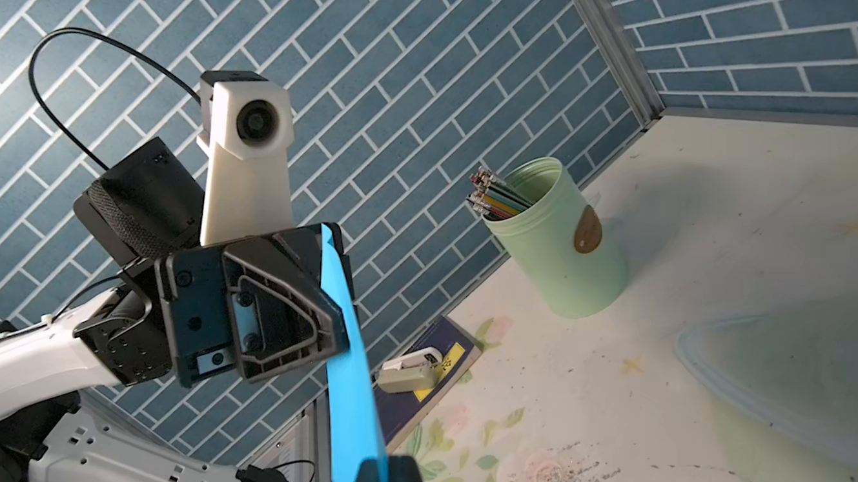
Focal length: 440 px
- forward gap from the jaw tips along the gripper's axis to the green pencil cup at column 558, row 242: 36.0 centimeters.
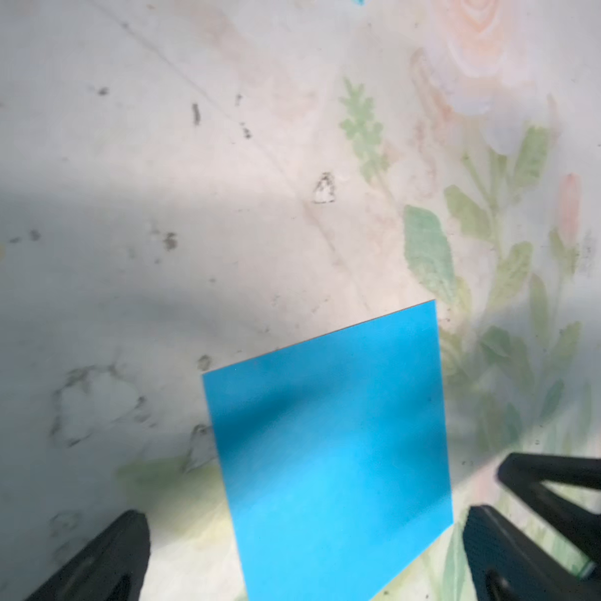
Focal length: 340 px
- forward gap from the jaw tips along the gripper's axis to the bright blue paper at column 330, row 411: 4.4 centimeters.
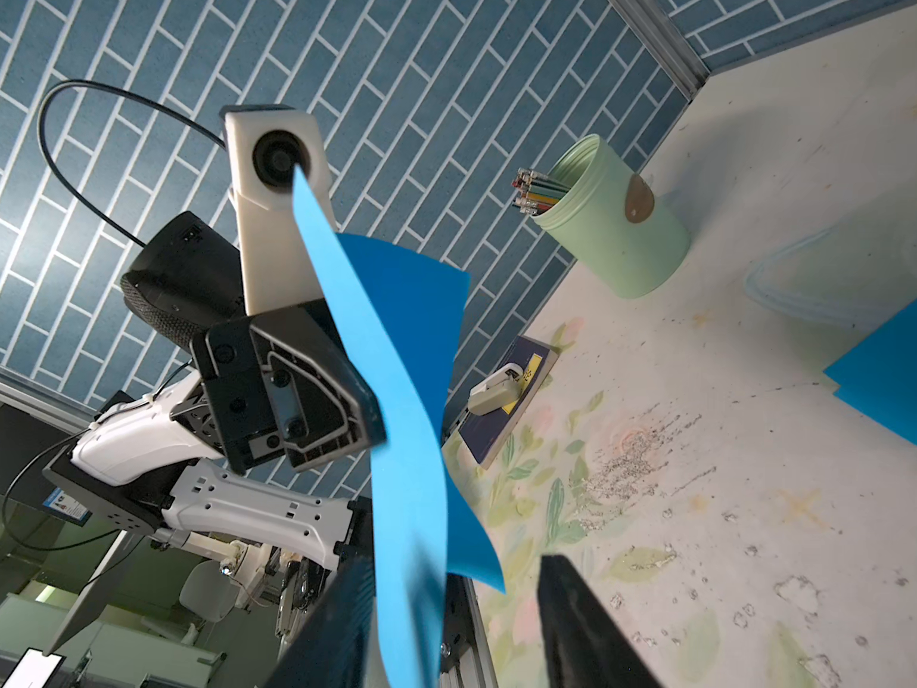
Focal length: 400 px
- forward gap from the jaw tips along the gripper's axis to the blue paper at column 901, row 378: 14.6 centimeters.
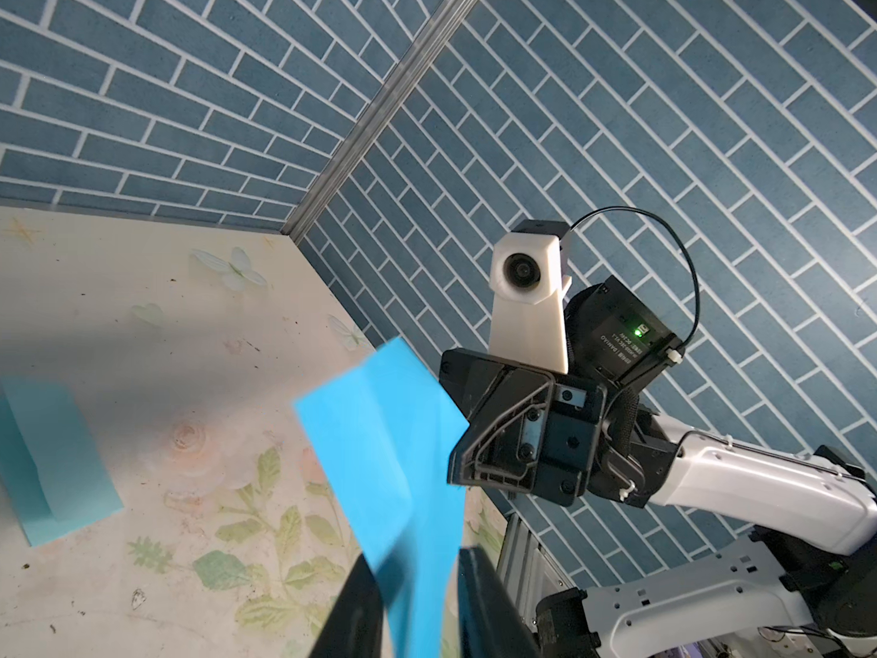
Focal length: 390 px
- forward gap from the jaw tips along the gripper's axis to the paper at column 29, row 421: 18.9 centimeters.
